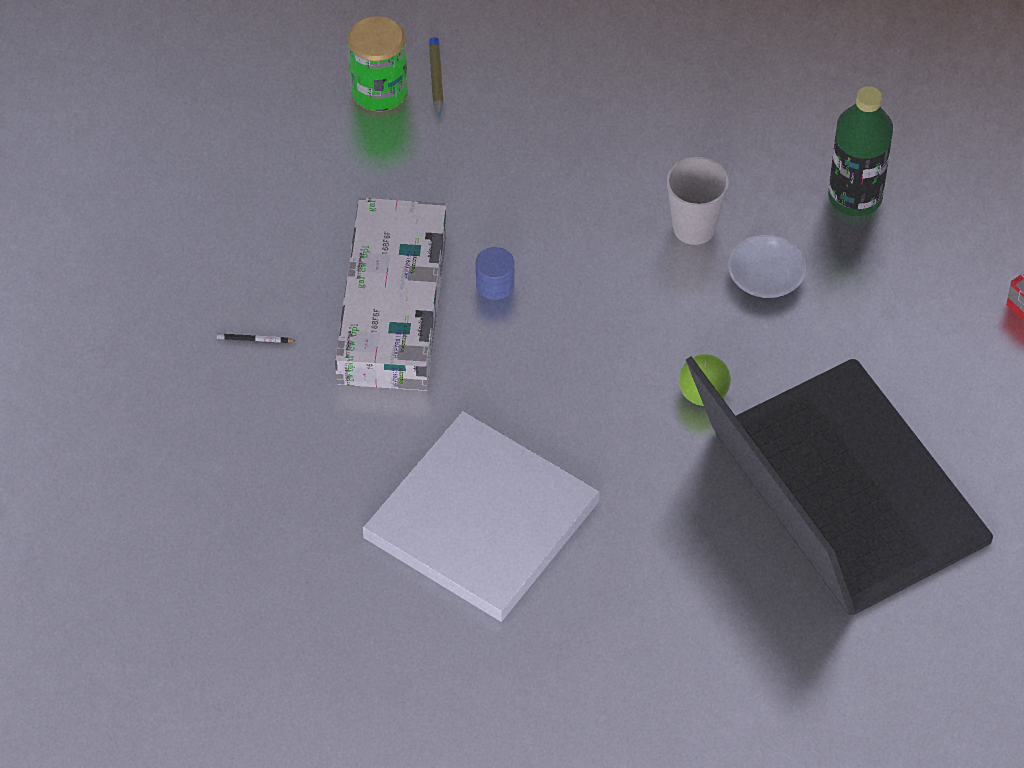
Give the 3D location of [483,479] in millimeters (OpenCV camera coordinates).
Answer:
(-34, 113, 3734)

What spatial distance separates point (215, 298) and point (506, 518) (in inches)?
19.57

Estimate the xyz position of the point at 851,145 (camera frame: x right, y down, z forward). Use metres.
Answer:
(0.418, -0.294, 3.873)

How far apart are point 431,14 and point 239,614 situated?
3.087 feet

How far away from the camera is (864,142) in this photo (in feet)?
12.684

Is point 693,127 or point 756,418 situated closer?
point 756,418

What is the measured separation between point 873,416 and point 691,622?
0.360m

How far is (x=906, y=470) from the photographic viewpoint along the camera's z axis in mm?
3753

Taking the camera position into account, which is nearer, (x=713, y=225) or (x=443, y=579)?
(x=443, y=579)

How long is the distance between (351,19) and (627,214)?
0.485 meters

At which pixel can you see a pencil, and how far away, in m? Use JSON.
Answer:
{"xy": [254, 338], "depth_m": 3.874}

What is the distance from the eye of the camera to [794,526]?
11.895 feet

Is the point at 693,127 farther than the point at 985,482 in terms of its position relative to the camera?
Yes

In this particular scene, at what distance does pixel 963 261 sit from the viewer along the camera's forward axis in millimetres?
3942

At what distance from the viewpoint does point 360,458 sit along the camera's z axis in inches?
148.88

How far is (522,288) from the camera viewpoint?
154.42 inches

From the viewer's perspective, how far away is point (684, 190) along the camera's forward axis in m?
3.952

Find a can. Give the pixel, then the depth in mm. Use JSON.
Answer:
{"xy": [377, 63], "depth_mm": 3998}

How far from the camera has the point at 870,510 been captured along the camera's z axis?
3.721 meters
